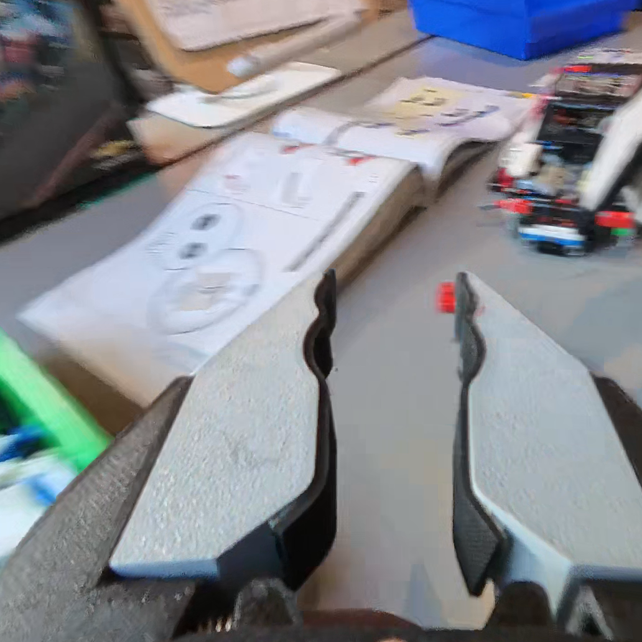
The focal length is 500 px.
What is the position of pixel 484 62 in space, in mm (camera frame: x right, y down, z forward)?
(230, -355, 663)

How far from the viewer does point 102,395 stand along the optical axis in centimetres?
33.4

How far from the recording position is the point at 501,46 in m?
0.661

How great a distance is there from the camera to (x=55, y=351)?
1.233 feet

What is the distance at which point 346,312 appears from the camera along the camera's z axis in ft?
1.116

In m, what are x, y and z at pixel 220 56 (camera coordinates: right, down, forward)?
(-0.100, -0.281, 0.557)

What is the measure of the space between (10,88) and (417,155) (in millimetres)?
381

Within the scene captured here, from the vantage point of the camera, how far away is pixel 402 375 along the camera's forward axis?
0.290 m

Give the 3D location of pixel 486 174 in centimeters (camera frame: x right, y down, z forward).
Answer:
(15.4, -13.3, 43.9)

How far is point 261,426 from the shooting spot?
3.37 inches

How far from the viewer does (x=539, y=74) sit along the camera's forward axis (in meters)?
0.594

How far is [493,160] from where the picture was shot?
457 mm

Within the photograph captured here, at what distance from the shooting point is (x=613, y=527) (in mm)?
62

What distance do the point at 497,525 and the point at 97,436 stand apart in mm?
137

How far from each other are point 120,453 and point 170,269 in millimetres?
334
